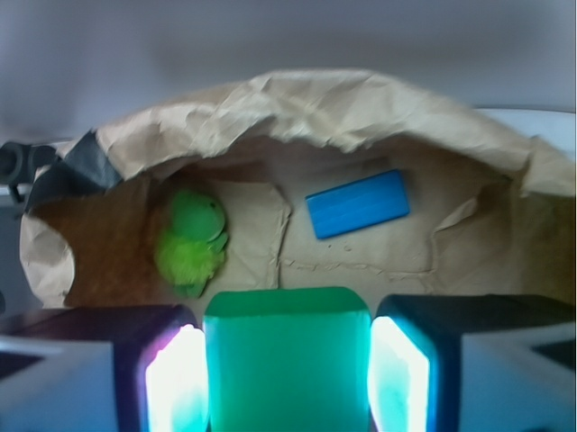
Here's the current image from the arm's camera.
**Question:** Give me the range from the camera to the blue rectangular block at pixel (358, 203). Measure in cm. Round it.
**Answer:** 19 cm

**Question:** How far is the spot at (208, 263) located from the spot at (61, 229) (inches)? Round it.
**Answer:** 4 in

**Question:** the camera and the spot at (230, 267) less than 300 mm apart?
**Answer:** yep

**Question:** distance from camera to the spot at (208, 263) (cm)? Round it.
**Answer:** 21 cm

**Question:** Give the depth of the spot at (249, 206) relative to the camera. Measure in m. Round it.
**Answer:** 0.22 m

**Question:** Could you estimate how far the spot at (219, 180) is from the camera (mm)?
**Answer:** 229 mm

